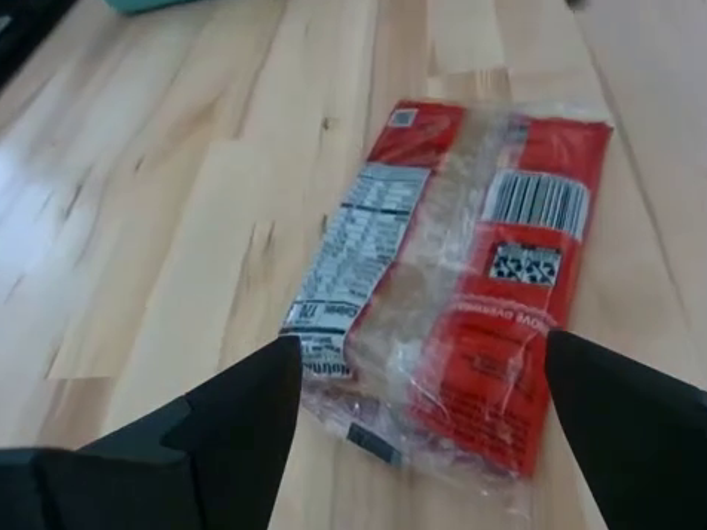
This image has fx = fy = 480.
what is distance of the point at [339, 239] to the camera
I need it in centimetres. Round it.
About 20 centimeters
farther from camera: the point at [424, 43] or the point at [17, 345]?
The point at [424, 43]
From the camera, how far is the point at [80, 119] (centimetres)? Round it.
About 35 centimeters
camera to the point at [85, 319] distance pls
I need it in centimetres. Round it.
About 23 centimeters
